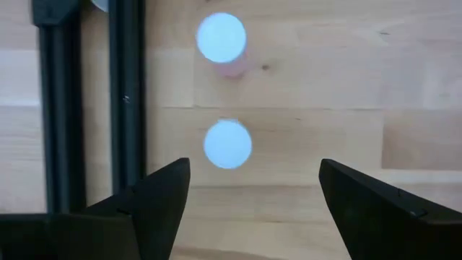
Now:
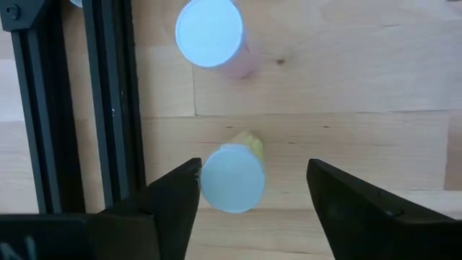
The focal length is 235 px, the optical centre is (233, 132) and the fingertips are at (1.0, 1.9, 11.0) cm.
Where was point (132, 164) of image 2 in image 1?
[138, 146]
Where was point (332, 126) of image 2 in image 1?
[302, 118]
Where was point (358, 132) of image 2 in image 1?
[322, 124]
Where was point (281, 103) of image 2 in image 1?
[265, 99]
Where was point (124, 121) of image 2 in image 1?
[135, 108]
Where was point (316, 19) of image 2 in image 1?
[293, 37]
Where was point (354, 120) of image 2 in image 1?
[319, 115]
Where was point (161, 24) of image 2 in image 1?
[170, 32]
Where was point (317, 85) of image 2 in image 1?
[292, 87]
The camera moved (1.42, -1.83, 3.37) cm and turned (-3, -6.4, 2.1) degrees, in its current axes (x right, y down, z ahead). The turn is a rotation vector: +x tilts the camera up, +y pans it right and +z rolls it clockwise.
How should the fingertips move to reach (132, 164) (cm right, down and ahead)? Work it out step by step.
Match in image 1: (138, 146)
Lens distortion: small
Corrected for the turn = (138, 146) rotated by (3, 6.4, -2.1) degrees = (168, 136)
Disparity in x = 168 − 132 = 36 px
Pixels from centre = 168 − 233 = -65 px
Depth = (focal length × move right − pixels from centre × move ahead) / disparity = (235 × 1.42 − (-65) × 3.37) / 36 = (333.7 − (-219.05)) / 36 = 552.75 / 36 = 15.4 cm
Right of the camera = (x − centre x) × depth / focal length = (132 − 233) × 15.4 / 235 = -6.6 cm
Down from the camera = (y − centre y) × depth / focal length = (164 − 132) × 15.4 / 235 = 2.1 cm
From the fingertips = (right, down, depth) − fingertips = (-6.6, 2.1, 15.4) − (1.0, 1.9, 11.0) = (-7.6, 0.2, 4.4) cm
Would the fingertips close on that exact spot? no
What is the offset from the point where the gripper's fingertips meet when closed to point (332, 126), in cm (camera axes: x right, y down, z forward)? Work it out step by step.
Match in image 1: (302, 118)
Lens distortion: small
Corrected for the turn = (302, 118) rotated by (3, 6.4, -2.1) degrees = (331, 102)
Disparity in y = 102 − 126 = -24 px
Pixels from centre = 102 − 132 = -30 px
Depth = (focal length × move down − pixels from centre × move ahead) / disparity = (235 × (-1.83) − (-30) × 3.37) / (-24) = (-430.05 − (-101.1)) / (-24) = -328.95 / (-24) = 13.7 cm
Right of the camera = (x − centre x) × depth / focal length = (332 − 233) × 13.7 / 235 = 5.8 cm
Down from the camera = (y − centre y) × depth / focal length = (126 − 132) × 13.7 / 235 = -0.3 cm
From the fingertips = (right, down, depth) − fingertips = (5.8, -0.3, 13.7) − (1.0, 1.9, 11.0) = (4.8, -2.2, 2.7) cm
Would the fingertips close on that exact spot? no
